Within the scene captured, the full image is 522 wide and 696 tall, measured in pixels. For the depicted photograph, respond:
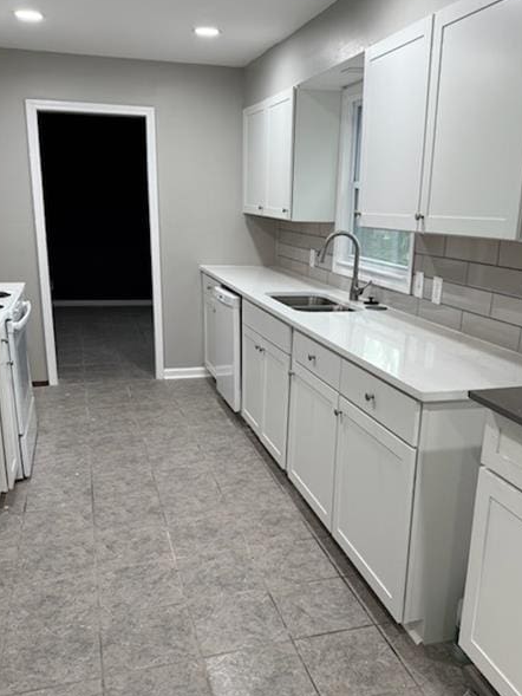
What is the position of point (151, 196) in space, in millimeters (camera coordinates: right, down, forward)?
(-837, -1159, 5055)

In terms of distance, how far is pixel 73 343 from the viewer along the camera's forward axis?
21.8ft

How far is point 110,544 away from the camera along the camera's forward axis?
2.76 metres

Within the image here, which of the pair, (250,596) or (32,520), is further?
(32,520)

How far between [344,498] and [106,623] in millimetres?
972

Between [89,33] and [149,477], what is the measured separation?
278 cm

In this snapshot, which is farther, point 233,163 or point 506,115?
point 233,163

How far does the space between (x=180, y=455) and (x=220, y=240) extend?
214 centimetres

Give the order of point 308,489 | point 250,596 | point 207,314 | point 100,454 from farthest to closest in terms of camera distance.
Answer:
point 207,314
point 100,454
point 308,489
point 250,596

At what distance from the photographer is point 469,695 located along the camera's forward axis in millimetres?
1784

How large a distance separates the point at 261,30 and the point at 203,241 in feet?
5.65

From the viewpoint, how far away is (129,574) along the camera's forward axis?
2.52 meters

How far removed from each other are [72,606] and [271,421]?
146cm

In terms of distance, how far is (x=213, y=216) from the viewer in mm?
5211

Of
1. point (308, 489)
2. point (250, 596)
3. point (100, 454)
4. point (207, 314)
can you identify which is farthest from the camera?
point (207, 314)

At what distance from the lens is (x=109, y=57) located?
15.8 feet

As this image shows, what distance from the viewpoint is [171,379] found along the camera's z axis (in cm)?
531

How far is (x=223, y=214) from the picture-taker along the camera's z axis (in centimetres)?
523

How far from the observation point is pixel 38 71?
4714 millimetres

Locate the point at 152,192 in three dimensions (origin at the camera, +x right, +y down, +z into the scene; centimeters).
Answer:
(-83, -119, 505)

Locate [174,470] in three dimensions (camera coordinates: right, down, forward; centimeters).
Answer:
(-47, 67, 351)

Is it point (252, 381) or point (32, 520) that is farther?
point (252, 381)

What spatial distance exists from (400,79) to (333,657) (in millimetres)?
2124
